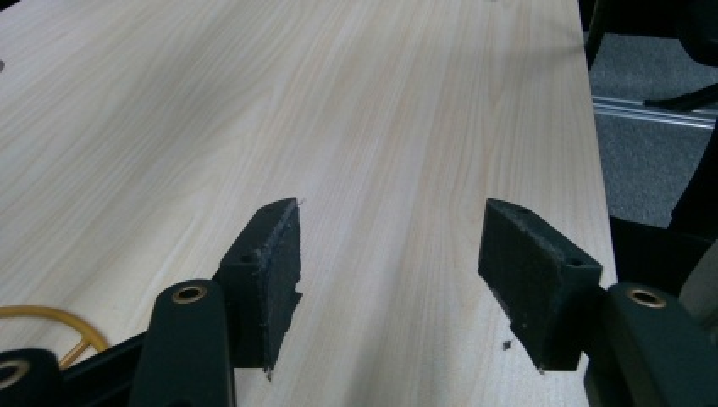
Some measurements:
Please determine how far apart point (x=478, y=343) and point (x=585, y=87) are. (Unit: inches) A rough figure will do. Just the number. 9
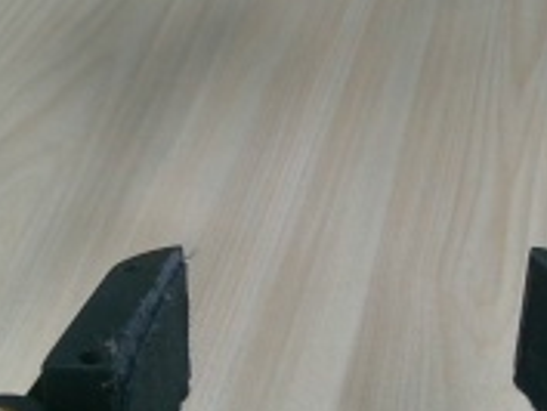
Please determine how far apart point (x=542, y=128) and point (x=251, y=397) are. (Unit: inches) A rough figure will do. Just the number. 6
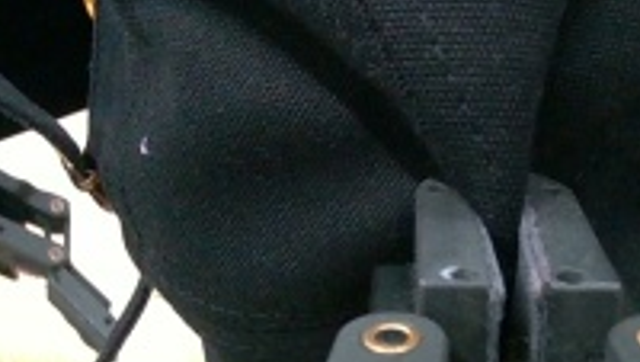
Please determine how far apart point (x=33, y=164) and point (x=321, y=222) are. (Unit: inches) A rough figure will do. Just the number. 22
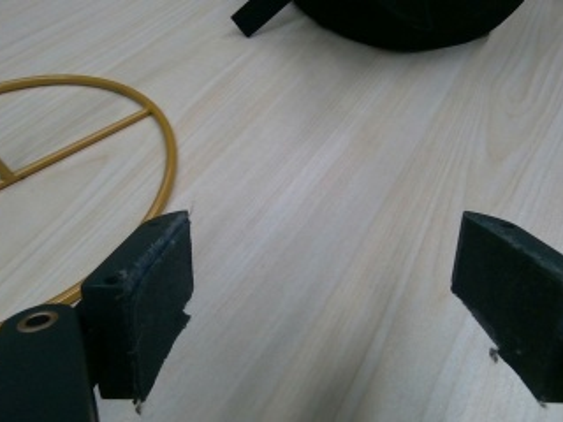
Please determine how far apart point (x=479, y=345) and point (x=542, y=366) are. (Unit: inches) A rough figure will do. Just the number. 3
